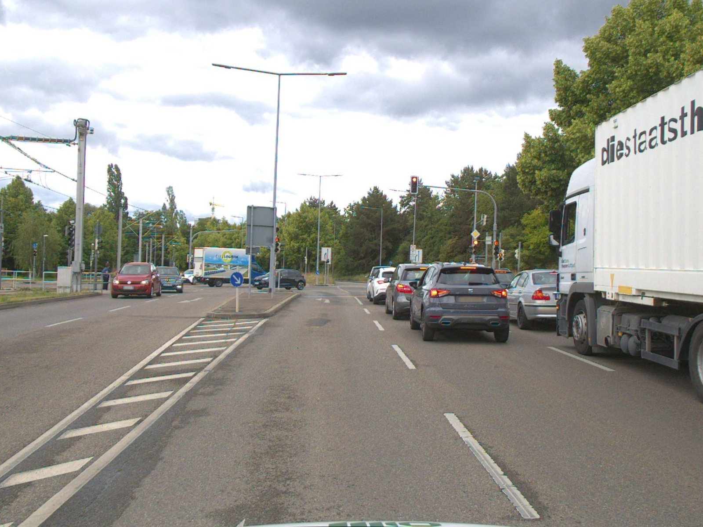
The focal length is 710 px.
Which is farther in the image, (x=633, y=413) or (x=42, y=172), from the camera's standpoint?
(x=42, y=172)

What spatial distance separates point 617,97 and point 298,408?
25.0 meters

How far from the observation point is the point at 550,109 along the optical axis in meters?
31.9

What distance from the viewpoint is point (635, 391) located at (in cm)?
875

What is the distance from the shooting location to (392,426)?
22.0ft

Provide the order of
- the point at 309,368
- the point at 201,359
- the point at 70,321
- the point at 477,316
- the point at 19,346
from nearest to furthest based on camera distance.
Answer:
1. the point at 309,368
2. the point at 201,359
3. the point at 19,346
4. the point at 477,316
5. the point at 70,321

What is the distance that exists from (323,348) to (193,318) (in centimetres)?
817

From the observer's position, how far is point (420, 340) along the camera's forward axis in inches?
557

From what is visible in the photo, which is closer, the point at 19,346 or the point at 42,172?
the point at 19,346

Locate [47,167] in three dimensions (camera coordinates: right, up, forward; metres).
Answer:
(-14.66, 4.40, 34.09)

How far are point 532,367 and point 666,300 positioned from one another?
7.08 feet

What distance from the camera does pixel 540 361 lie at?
11.3m

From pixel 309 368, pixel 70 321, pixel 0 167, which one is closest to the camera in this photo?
pixel 309 368

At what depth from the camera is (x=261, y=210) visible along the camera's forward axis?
29.9m

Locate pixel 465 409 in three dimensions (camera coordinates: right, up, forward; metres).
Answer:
(1.22, -1.48, 7.60)

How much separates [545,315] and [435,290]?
399 cm

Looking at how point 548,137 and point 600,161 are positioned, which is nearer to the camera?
point 600,161

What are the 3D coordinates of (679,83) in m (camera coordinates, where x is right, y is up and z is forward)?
(4.06, 2.12, 8.79)

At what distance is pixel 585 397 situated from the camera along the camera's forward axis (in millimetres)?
8357

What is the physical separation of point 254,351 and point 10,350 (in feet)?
13.5

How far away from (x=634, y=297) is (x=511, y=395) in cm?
300

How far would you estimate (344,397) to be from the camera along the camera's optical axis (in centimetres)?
821

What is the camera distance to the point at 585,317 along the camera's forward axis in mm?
12343
